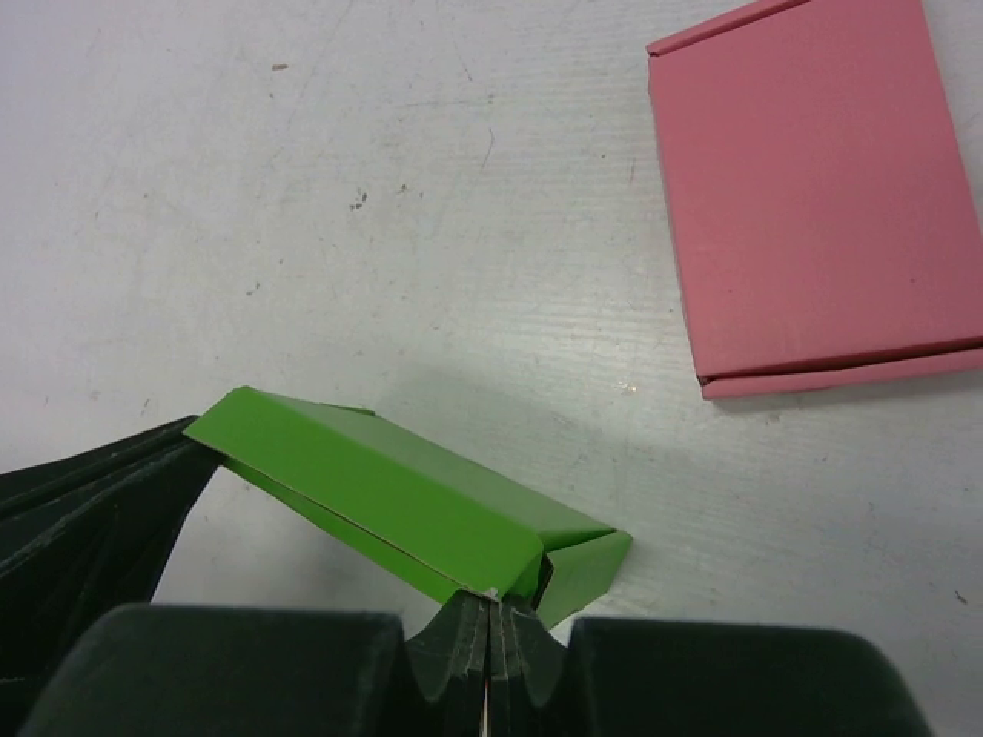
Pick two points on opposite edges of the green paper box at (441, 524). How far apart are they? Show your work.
Actual size ≈ 14.3 cm
Edges: (208, 413), (595, 597)
Size in the image = √((595 - 208)² + (597 - 413)²) = 429 px
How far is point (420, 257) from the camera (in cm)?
26.9
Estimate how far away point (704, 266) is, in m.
0.190
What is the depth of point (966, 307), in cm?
15.8
